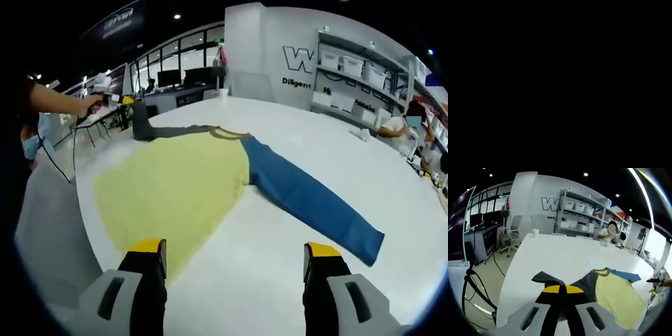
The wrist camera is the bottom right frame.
Estimate the distance between the camera and the worktop at x=553, y=252. Use feet. Number only.
=> 1.7
At what distance from the camera does the surface at x=560, y=221 appear? Use feet. Number only.
=> 6.3
Give me the depth of the surface at x=571, y=202. Use feet. Number only.
=> 5.7
From where this photo was taken, how far away is the surface at x=533, y=299? Use feet. Number only.
=> 0.7
What distance separates the surface at x=572, y=219 from the camera? Use feet. Number only.
=> 8.3
How far are the surface at x=560, y=221 and the worktop at x=553, y=252 from each other? Use feet. Number only.
=> 5.3
distance from camera to the surface at x=563, y=230? Use feet. Number only.
=> 8.3
So how far away from us is the surface at x=591, y=214 in this picture? Use feet. Number only.
=> 6.7
